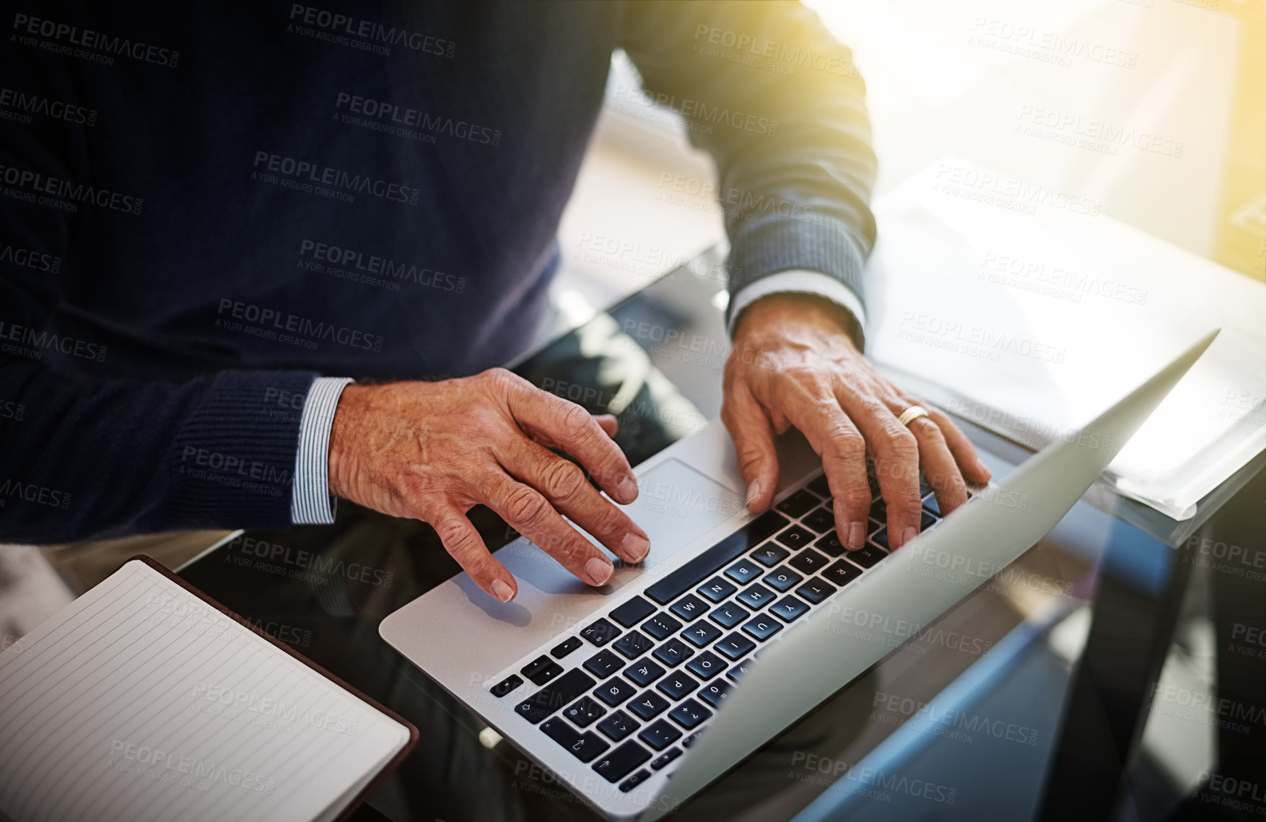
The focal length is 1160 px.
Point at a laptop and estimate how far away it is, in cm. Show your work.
Location: (728, 610)
Endpoints: (468, 704), (1215, 330)
Span in the image = √((1215 − 468)² + (704 − 330)²) = 835 px
Actual span ≈ 35.4 cm
Distance from the camera = focal length × actual span / span in the image = 1160 × 35.4 / 835 = 49.2 cm
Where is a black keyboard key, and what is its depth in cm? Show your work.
Location: (713, 558)
Endpoints: (651, 598), (782, 514)
Span in the image = √((782 − 651)² + (598 − 514)²) = 156 px
Actual span ≈ 7.1 cm
Distance from the camera = focal length × actual span / span in the image = 1160 × 7.1 / 156 = 52.8 cm
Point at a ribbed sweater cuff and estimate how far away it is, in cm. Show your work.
Location: (239, 451)
Endpoints: (203, 527), (278, 372)
Span in the image = √((278 − 203)² + (527 − 372)²) = 172 px
Actual span ≈ 8.1 cm
Distance from the camera = focal length × actual span / span in the image = 1160 × 8.1 / 172 = 54.6 cm
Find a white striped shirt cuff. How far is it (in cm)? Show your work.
Location: (315, 454)
Endpoints: (307, 525), (324, 377)
Span in the image = √((324 − 307)² + (525 − 377)²) = 149 px
Actual span ≈ 7.1 cm
Distance from the camera = focal length × actual span / span in the image = 1160 × 7.1 / 149 = 55.3 cm
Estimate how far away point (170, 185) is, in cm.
64.0
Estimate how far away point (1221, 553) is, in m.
0.594
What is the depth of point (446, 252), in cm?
74.2
